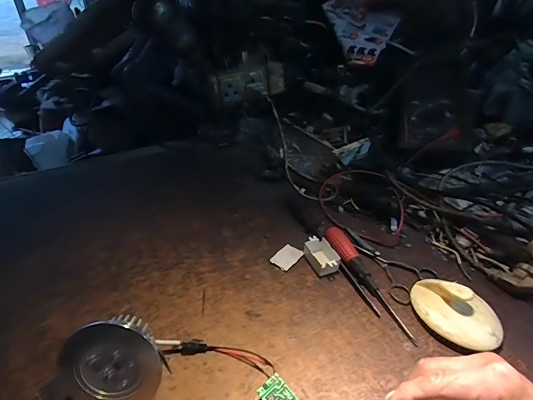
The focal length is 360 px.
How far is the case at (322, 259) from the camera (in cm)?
44.9
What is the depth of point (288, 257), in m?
0.46
